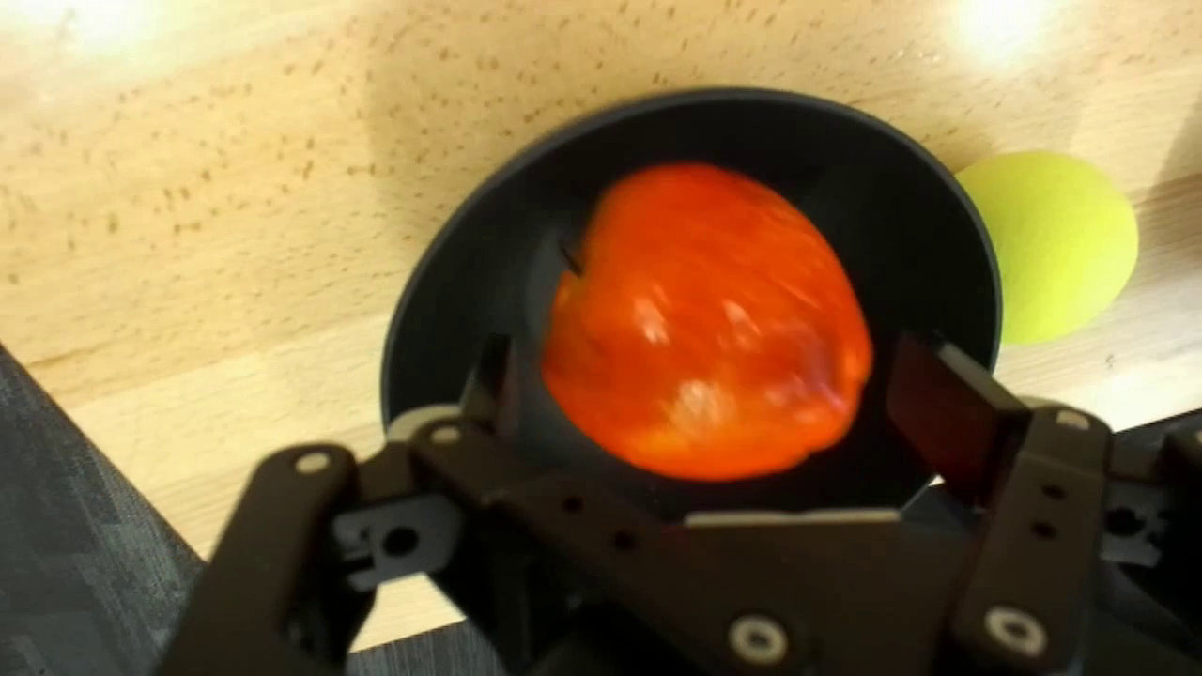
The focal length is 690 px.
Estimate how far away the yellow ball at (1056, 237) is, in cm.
20.3
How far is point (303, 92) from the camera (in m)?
0.196
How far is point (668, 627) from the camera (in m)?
0.068
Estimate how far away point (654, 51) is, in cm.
20.1
